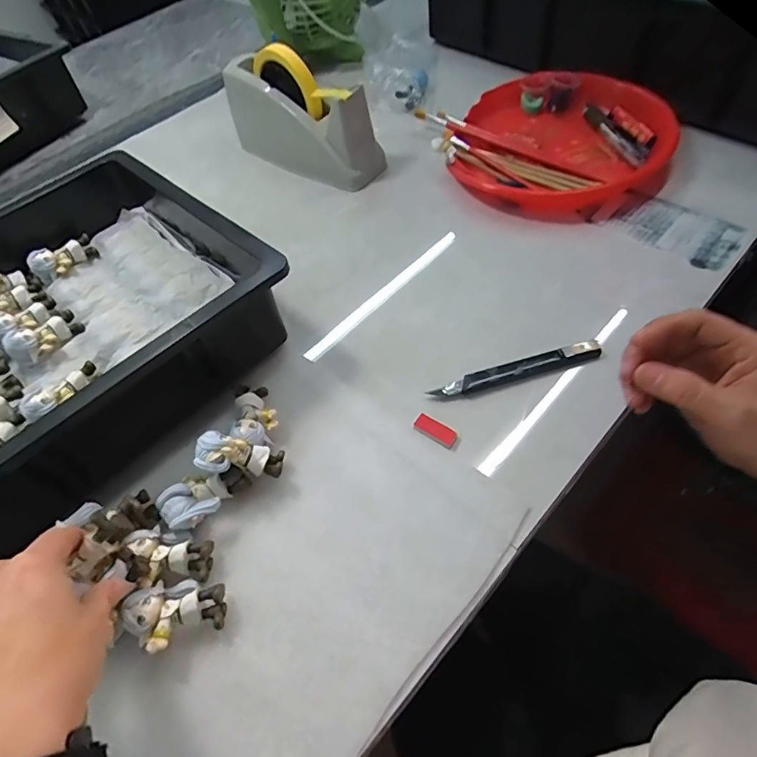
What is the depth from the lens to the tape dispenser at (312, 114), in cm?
59.3
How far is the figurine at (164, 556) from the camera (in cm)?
33.1
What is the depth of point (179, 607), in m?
0.295
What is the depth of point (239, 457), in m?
0.337
